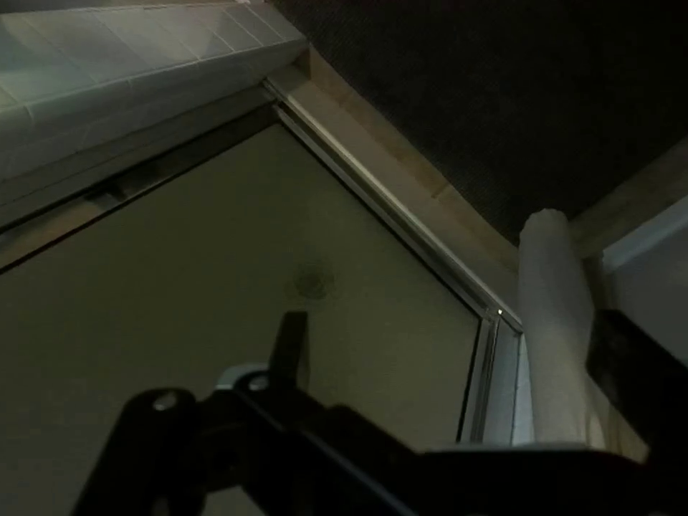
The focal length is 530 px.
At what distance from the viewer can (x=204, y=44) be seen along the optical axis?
2.679 feet

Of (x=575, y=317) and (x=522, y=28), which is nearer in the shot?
(x=575, y=317)

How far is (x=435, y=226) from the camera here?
1139 millimetres

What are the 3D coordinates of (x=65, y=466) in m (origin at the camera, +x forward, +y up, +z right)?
(0.467, -0.184, -0.245)

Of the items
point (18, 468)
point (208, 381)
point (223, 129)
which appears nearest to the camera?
point (18, 468)

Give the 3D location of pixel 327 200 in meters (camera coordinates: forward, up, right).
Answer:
(1.011, 0.111, -0.032)

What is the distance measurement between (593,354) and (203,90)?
802 mm

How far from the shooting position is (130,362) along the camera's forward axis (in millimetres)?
566

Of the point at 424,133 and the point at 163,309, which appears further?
the point at 424,133

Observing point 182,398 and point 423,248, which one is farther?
point 423,248

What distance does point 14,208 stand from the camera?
23.26 inches

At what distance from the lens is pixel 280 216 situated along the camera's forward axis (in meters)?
0.889

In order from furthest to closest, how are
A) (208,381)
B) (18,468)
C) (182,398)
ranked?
1. (208,381)
2. (18,468)
3. (182,398)

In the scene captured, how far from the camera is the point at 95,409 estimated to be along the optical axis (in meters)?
0.514

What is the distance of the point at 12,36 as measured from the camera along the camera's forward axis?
55.8cm

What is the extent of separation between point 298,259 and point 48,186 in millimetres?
361

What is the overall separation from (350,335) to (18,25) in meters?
0.567

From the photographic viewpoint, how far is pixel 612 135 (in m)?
1.037

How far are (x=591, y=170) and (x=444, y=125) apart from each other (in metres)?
0.318

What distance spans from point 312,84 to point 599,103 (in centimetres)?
59.5

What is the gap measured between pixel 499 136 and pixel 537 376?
2.070 feet

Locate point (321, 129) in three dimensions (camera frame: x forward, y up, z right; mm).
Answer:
(1090, 266, -46)

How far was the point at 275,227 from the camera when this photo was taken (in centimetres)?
86.4
